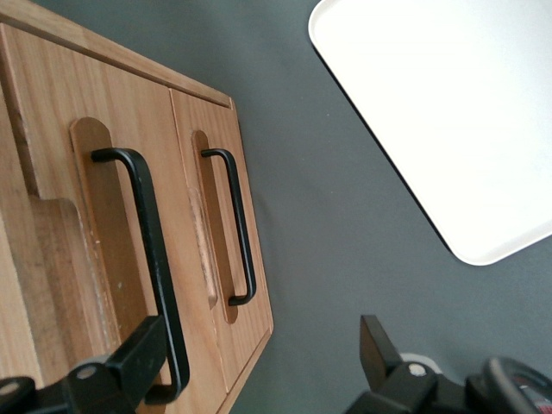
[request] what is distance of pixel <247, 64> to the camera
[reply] 45.1 cm.
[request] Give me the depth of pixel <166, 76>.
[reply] 30.6 cm.
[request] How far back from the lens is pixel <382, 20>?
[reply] 39.8 cm.
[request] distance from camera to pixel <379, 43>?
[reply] 40.2 cm.
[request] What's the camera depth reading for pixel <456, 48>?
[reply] 38.2 cm.
